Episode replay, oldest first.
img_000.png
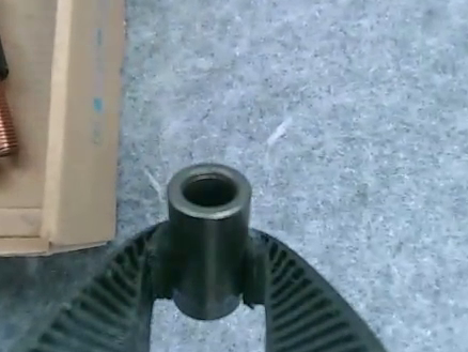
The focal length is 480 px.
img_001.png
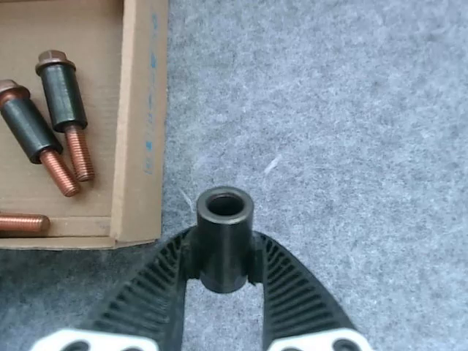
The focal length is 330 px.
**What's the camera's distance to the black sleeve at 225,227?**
The estimated depth of the black sleeve at 225,227 from the camera is 10.2 centimeters.

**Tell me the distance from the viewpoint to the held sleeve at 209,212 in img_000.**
Looking through the camera, the held sleeve at 209,212 in img_000 is about 10.3 centimeters away.

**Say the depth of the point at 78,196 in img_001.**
From the lens, the point at 78,196 in img_001 is about 19.0 centimeters away.

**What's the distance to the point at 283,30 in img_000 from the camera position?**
The camera sees the point at 283,30 in img_000 at a depth of 19.0 centimeters.

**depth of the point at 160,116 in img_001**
The range from the camera to the point at 160,116 in img_001 is 18.2 centimeters.

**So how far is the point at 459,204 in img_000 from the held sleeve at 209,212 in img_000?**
The actual distance between the point at 459,204 in img_000 and the held sleeve at 209,212 in img_000 is close to 11.7 centimeters.

